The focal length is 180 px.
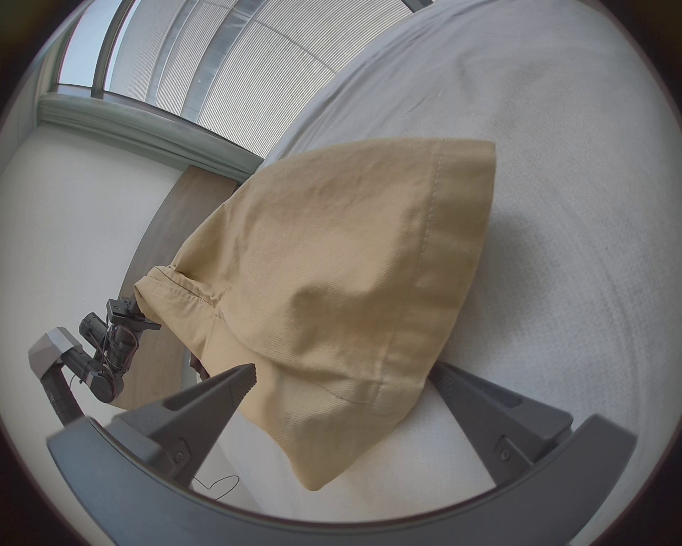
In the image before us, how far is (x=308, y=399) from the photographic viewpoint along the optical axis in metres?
0.071

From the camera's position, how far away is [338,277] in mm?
70

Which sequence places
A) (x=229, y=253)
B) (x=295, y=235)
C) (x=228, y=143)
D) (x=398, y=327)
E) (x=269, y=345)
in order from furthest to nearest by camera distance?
1. (x=228, y=143)
2. (x=229, y=253)
3. (x=295, y=235)
4. (x=269, y=345)
5. (x=398, y=327)

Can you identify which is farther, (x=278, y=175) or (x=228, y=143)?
(x=228, y=143)

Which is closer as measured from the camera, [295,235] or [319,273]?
[319,273]

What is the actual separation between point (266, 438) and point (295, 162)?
27.5 centimetres

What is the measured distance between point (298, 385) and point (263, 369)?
0.030 metres

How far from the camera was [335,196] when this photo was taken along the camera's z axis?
8.6 cm

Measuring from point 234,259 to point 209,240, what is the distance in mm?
77

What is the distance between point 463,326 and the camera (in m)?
0.074

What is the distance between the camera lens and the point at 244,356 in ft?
0.372

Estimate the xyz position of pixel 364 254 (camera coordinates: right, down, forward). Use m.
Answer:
(0.009, -0.007, 0.068)

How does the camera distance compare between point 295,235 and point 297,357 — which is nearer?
point 297,357

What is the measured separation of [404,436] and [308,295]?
89mm

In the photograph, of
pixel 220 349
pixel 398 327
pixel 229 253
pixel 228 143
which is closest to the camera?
pixel 398 327

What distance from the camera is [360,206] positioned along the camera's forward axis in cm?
7.6

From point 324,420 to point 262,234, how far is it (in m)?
0.124

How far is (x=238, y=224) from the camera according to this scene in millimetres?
167

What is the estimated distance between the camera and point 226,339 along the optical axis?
0.458ft

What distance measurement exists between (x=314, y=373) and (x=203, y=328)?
18.1cm

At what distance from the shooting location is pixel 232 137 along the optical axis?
38.14 inches

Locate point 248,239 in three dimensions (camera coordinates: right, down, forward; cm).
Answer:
(-7.9, -2.9, 14.8)

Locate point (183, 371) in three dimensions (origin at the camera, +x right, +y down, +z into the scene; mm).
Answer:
(-729, 458, 633)
